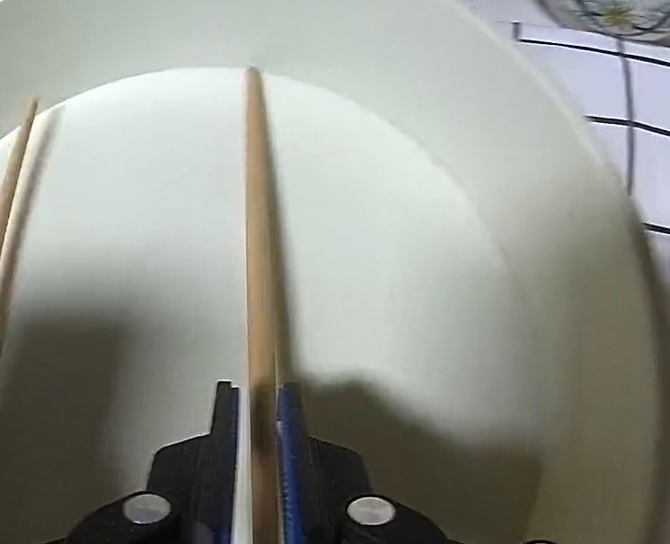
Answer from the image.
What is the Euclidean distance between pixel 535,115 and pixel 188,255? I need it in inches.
Around 4.4 in, point to point.
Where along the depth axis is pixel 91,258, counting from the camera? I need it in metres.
I'd say 0.177 m.
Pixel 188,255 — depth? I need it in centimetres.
The depth is 17.3 cm.
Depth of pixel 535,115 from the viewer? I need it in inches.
I'd estimate 4.7 in.
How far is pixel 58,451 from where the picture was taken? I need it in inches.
It's roughly 5.9 in from the lens.
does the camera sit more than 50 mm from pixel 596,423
yes
